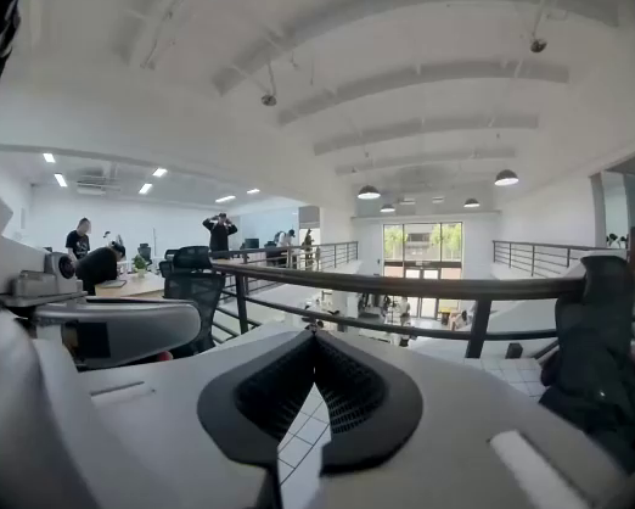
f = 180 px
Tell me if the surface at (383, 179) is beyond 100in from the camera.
yes
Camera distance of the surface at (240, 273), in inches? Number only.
47.3
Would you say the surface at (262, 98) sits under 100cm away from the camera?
no
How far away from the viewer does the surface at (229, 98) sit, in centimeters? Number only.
215.9
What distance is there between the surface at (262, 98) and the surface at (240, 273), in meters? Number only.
2.017
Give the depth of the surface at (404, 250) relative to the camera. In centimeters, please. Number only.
618.5
